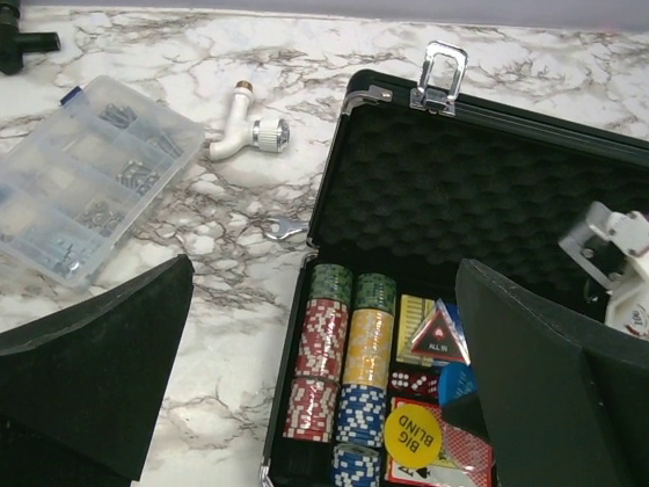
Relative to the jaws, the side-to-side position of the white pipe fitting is 3.0 inches to the left.
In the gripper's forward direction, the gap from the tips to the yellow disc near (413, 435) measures 0.8 inches.
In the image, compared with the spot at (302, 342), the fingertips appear higher.
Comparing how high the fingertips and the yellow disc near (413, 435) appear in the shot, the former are higher.
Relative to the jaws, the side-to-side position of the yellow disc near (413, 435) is 2.6 inches to the right.
